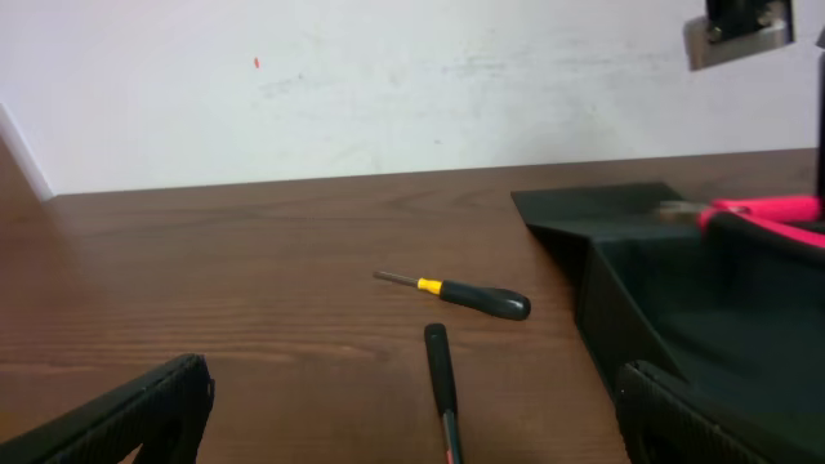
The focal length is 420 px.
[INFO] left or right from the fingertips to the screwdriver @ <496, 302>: right
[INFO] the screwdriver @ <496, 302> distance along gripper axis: 0.215 metres
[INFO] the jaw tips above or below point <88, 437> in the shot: above
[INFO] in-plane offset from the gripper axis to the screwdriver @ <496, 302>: right: 0.067 metres and down: 0.131 metres
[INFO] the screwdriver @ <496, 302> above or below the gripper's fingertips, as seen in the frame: above
